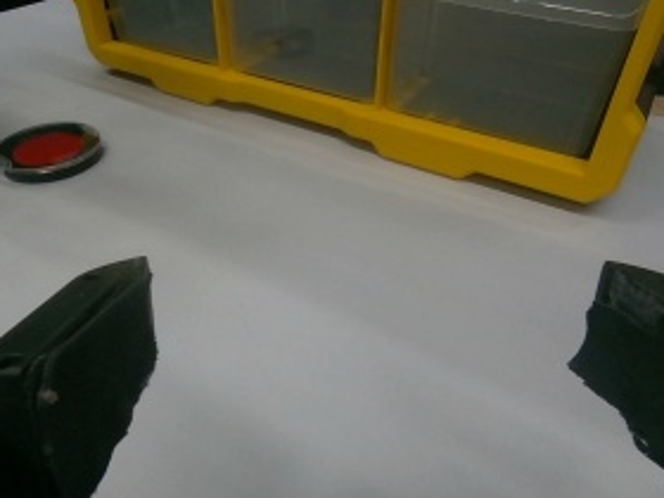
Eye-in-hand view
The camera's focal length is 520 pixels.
Prompt: Give the depth of the red disc at (50, 152) relative to the camera. In metres, please.
Response: 0.303 m.

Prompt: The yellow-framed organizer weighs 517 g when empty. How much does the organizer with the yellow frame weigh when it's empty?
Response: It weighs 517 g when empty.

Prompt: Identify the one closer to the camera: the surface at (513, 449) or the surface at (584, 60).
Response: The surface at (513, 449).

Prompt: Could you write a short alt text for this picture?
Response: Two dark gripper fingers reach over a white surface, with a yellow-framed organizer ahead and a small round object with a red center to the left.

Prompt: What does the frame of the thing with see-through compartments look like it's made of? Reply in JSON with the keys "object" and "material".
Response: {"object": "frame", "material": "plastic"}

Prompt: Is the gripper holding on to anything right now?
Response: No, the gripper's fingers are apart with nothing between them.

Prompt: Hey, which is nearer the camera, the surface at (245, 107) or the yellow organizer at (432, 141)?
Response: The yellow organizer at (432, 141).

